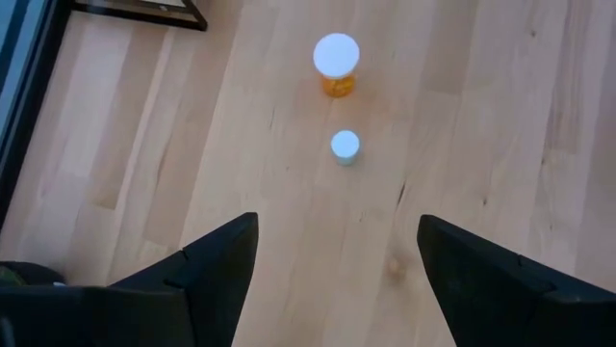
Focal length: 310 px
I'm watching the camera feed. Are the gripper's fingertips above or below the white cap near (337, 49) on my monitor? below
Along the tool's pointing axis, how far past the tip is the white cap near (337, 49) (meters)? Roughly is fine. roughly 0.23 meters
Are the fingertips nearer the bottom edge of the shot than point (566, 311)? no
